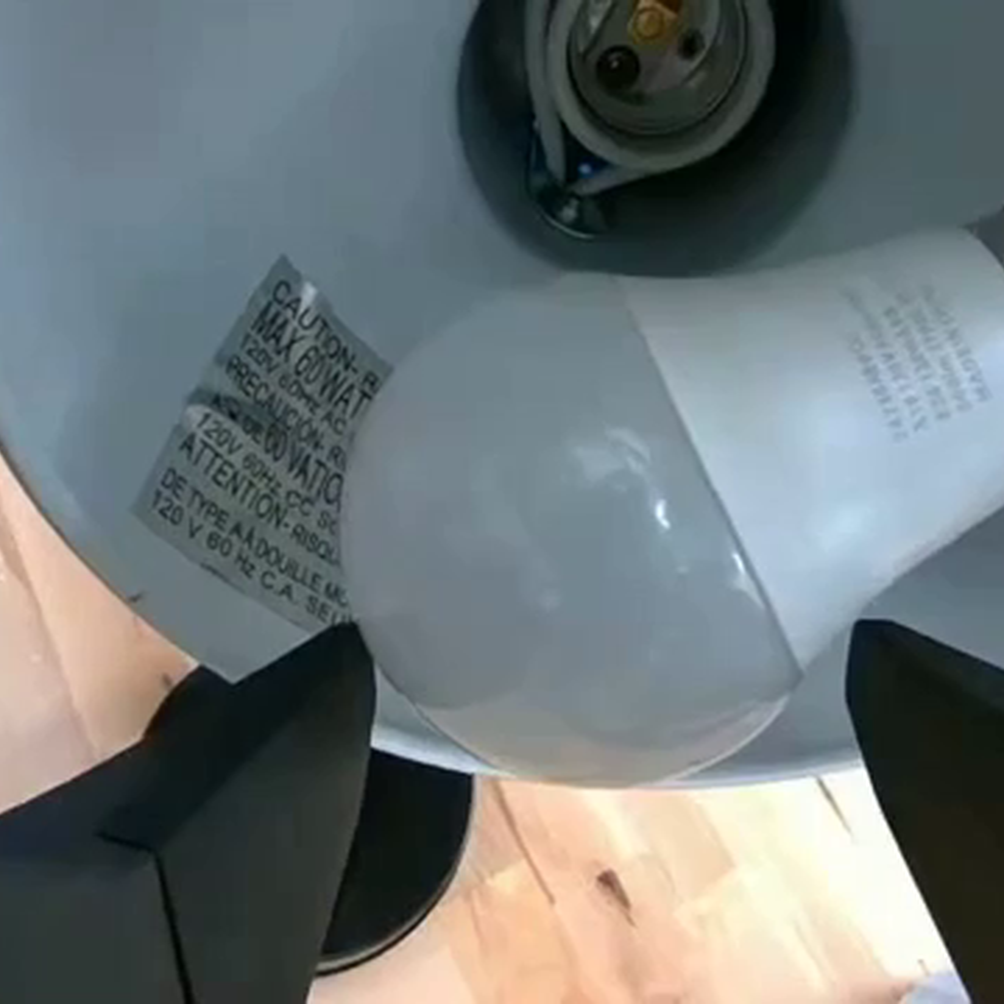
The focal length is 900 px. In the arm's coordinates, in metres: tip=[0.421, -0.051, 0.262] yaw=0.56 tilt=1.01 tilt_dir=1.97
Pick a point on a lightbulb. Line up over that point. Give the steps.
Lightbulb: pixel (712, 475)
Going straight down, the gripper lands at: (619, 657)
Gap right in the picture: about -0.001 m
Gap up in the picture: about 0.004 m
Picture right, in the arm's axes = (cos(yaw), sin(yaw)) = (cos(0.56), sin(0.56)) = (0.847, 0.531)
Picture up, in the arm's axes = (-sin(yaw), cos(yaw)) = (-0.531, 0.847)
Move = gap right * picture right + gap up * picture up = -0.001 * (0.847, 0.531) + 0.004 * (-0.531, 0.847) = (-0.003, 0.003) m
Target = tip + move = (0.421, -0.051) + (-0.003, 0.003) = (0.418, -0.048) m
Distance to move = sqrt((-0.003)^2 + 0.003^2) = 0.004 m
Lined up already (within 0.02 m)? 0.004 < 0.02, so yes
